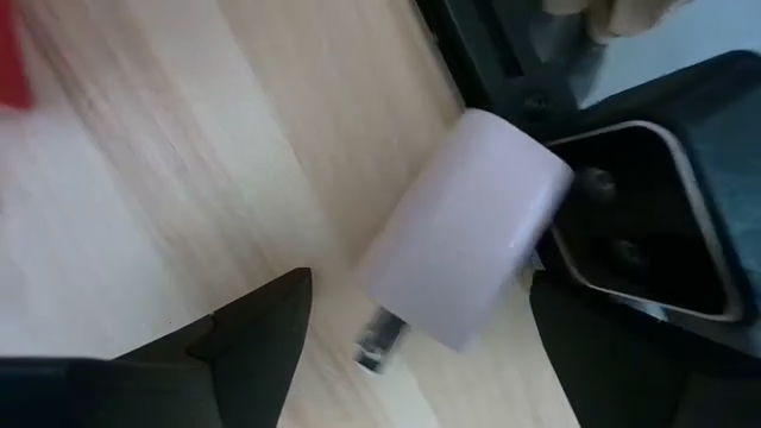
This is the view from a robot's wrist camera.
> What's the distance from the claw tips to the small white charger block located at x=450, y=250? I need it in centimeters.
About 2 centimeters.
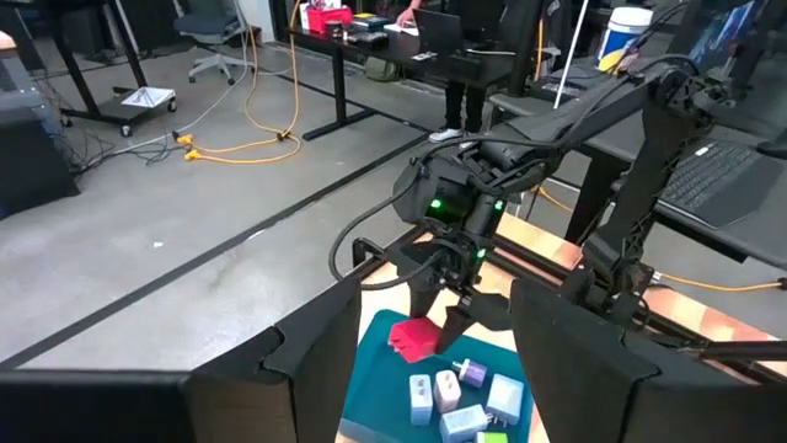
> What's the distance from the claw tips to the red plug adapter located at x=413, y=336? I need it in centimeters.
About 43 centimeters.
